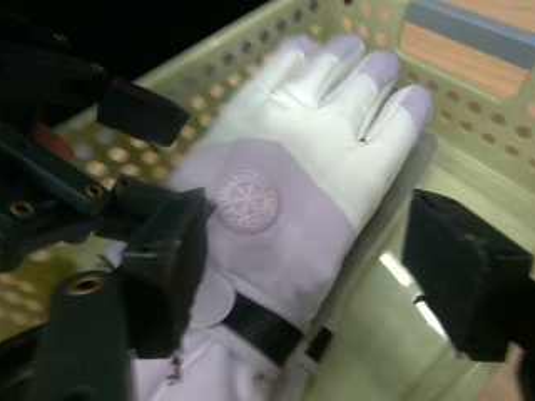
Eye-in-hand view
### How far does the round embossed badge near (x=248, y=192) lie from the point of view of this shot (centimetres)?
~16.7 centimetres

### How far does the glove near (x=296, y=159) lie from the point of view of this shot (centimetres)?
~17.5 centimetres

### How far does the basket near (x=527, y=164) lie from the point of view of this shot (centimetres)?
~20.9 centimetres

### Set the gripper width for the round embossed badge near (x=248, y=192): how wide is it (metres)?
~0.028 metres

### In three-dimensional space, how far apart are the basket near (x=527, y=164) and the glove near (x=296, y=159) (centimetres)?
~14.1 centimetres

